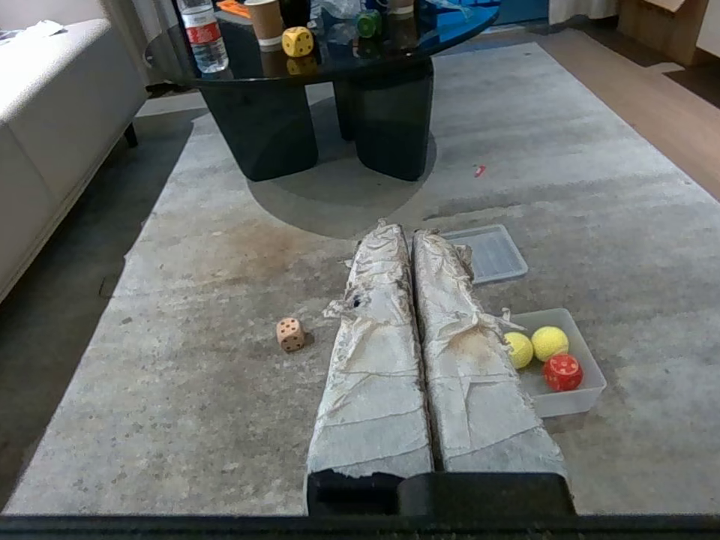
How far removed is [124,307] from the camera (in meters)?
1.167

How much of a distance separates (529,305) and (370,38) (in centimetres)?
68.8

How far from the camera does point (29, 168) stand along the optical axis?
1.141 m

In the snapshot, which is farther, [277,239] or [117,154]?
[117,154]

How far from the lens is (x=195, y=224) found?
4.612ft

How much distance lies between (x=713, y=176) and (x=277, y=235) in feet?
3.873

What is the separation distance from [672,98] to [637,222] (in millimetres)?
788

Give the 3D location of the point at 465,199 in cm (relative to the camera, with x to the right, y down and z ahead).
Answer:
(28.7, -19.2, 132.1)

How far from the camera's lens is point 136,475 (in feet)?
2.733

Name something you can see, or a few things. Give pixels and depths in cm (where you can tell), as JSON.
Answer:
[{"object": "clear box", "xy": [579, 400]}, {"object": "yellow die", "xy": [298, 42], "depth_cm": 103.2}, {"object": "tan die", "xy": [291, 334], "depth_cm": 96.3}, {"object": "dark green die", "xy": [368, 23], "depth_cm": 107.5}, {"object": "red die", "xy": [562, 371], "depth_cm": 80.8}]

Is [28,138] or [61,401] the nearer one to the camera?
[61,401]

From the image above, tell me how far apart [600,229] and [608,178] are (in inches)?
9.81

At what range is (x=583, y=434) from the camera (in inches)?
30.63

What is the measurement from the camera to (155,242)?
4.454 feet

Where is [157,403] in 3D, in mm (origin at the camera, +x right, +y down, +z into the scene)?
(-393, 259, 939)

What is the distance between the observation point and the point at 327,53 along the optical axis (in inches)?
41.47

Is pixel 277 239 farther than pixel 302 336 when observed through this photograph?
Yes

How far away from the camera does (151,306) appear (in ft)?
3.799
